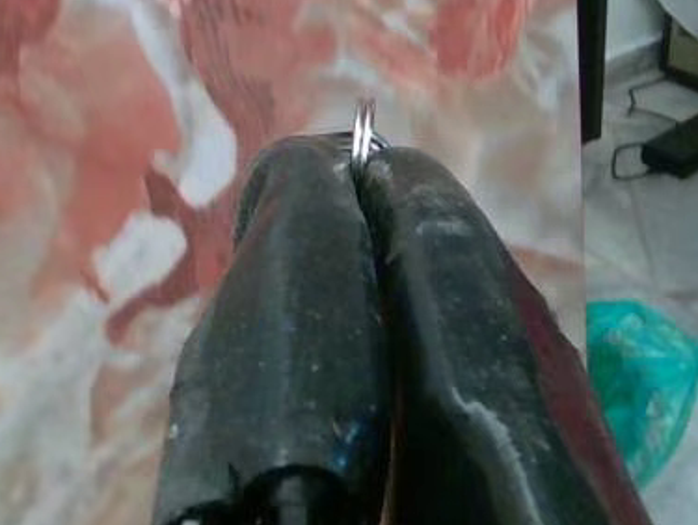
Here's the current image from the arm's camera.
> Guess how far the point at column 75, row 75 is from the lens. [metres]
Approx. 0.183 metres.
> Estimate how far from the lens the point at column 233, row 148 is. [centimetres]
Approx. 21.6 centimetres.
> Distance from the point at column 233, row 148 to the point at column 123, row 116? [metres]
Approx. 0.034 metres.
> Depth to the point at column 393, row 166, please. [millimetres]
Approx. 84 millimetres.
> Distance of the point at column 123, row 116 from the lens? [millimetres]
Approx. 195 millimetres.
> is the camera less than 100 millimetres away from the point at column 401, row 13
No.
